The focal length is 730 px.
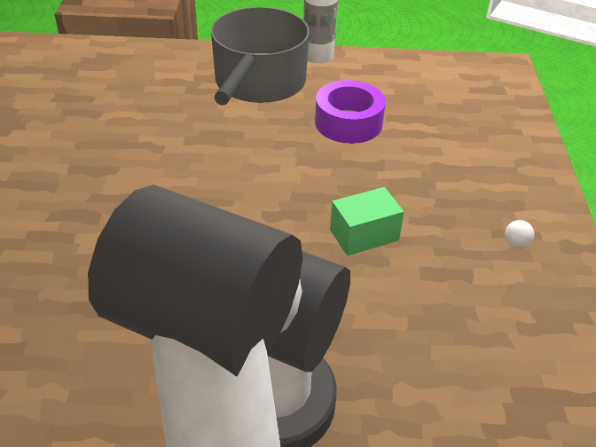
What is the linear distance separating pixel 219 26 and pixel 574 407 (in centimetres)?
85.9

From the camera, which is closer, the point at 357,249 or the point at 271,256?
the point at 271,256

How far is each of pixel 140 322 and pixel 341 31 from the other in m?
2.48

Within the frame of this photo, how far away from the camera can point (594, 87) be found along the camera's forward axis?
8.435 ft

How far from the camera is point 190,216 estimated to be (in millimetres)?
495

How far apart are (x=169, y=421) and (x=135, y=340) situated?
39.7 cm

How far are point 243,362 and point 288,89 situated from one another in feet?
2.75

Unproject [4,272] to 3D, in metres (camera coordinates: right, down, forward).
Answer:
(-0.385, 0.065, 0.958)

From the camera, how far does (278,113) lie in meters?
1.24

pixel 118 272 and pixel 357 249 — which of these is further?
pixel 357 249

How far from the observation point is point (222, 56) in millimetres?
1229

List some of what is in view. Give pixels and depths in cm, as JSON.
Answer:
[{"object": "pot", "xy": [262, 69], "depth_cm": 121.6}, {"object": "ball", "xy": [519, 234], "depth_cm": 98.7}, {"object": "block", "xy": [365, 221], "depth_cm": 96.6}]

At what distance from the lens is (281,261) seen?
49.8 centimetres

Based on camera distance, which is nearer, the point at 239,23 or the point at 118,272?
the point at 118,272

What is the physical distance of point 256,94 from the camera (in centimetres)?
125.0

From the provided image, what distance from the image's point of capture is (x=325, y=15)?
1298 mm

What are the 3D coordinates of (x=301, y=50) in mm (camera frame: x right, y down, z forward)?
(5, -295, 1233)

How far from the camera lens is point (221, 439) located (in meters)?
0.49
